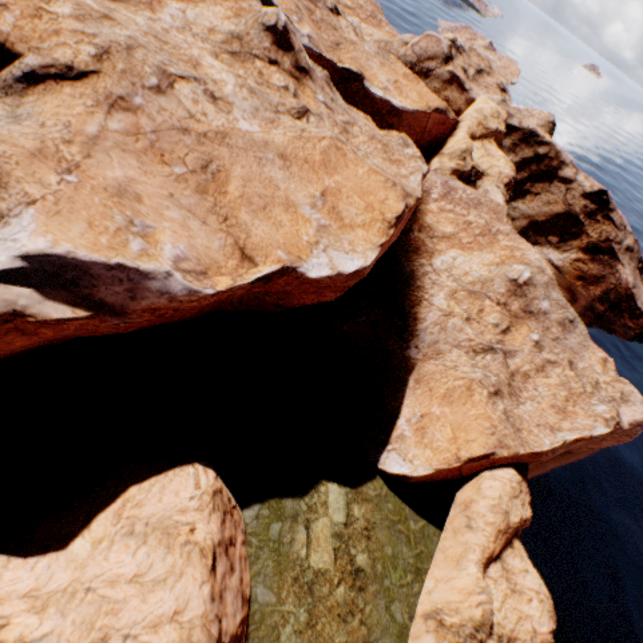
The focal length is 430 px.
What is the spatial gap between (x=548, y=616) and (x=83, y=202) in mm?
29158

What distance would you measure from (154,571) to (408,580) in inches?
584

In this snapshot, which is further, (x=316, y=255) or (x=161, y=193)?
(x=316, y=255)

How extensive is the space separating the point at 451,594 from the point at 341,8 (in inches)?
2953

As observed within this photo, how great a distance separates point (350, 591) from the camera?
19.6 metres

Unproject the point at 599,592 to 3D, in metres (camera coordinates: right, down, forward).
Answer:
(19.63, 19.27, 29.67)

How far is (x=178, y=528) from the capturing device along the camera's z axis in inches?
565

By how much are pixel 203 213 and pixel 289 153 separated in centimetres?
724

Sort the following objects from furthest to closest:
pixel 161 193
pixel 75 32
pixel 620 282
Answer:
pixel 620 282
pixel 75 32
pixel 161 193

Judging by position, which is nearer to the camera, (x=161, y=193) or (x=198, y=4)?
(x=161, y=193)

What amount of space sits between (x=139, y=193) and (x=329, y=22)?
4421 cm

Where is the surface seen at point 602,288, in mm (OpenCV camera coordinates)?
(37775, -4291, 59383)

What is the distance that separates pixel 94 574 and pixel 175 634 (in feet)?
10.1

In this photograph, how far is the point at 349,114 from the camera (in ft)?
126

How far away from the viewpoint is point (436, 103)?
164 feet

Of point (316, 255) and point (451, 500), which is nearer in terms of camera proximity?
point (316, 255)

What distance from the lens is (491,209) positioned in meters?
41.0

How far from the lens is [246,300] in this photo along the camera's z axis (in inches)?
871

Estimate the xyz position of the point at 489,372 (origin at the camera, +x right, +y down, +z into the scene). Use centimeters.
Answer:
(1169, 363, 3003)

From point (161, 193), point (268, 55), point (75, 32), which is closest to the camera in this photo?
point (161, 193)

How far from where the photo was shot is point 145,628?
38.4ft

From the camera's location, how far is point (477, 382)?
93.8ft

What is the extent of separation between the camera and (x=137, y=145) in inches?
740
